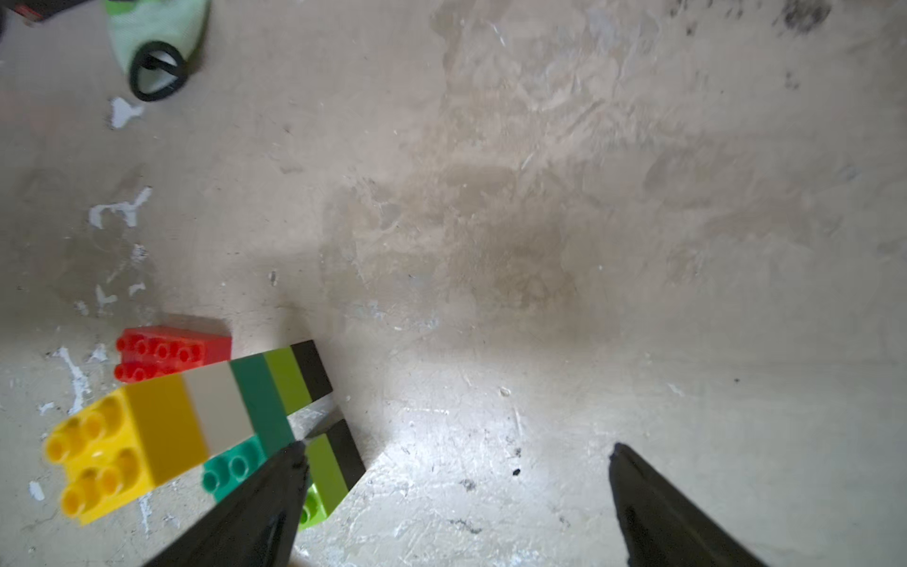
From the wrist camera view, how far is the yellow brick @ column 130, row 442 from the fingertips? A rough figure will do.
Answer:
The yellow brick @ column 130, row 442 sits 10 centimeters from the gripper's fingertips.
